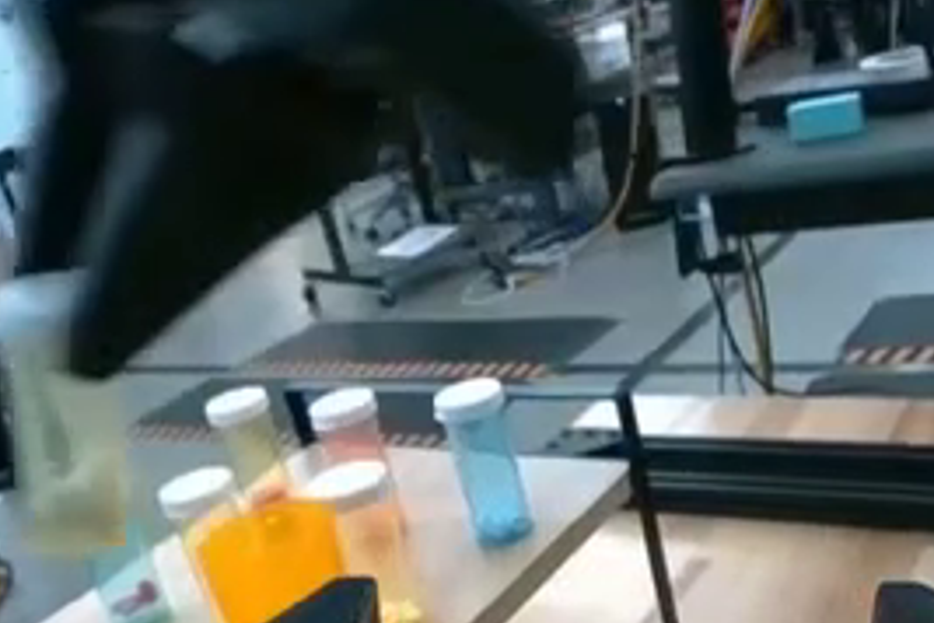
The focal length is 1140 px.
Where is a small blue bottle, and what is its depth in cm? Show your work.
Position in the image: (467, 404)
Edge pixels: (463, 383), (514, 539)
Size in pixels = √((514 - 463)² + (539 - 383)²) = 164 px
Actual size ≈ 6.4 cm
Distance = focal length · actual size / size in pixels = 1140 · 6.4 / 164 = 44.5 cm
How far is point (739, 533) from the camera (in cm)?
69.8
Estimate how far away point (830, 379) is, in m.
2.818
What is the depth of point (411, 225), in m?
4.879
